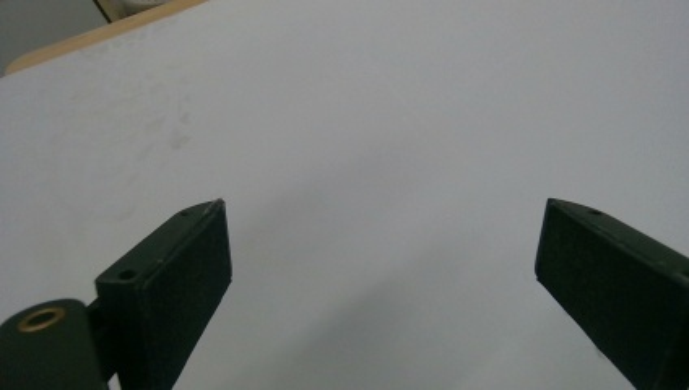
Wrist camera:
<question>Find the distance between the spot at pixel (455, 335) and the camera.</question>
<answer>The camera is 0.136 metres from the spot at pixel (455, 335).</answer>
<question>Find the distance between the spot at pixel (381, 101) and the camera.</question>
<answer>The camera is 0.222 metres from the spot at pixel (381, 101).</answer>
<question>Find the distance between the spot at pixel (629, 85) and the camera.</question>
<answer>The camera is 0.205 metres from the spot at pixel (629, 85).</answer>
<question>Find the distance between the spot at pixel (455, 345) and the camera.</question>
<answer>The camera is 0.133 metres from the spot at pixel (455, 345).</answer>
